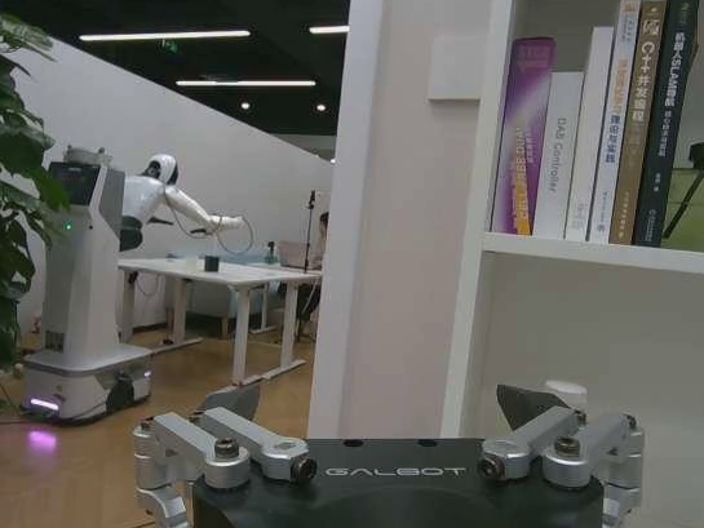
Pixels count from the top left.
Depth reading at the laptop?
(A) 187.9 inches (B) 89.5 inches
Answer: A
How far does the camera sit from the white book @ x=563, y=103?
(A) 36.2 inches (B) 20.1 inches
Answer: B
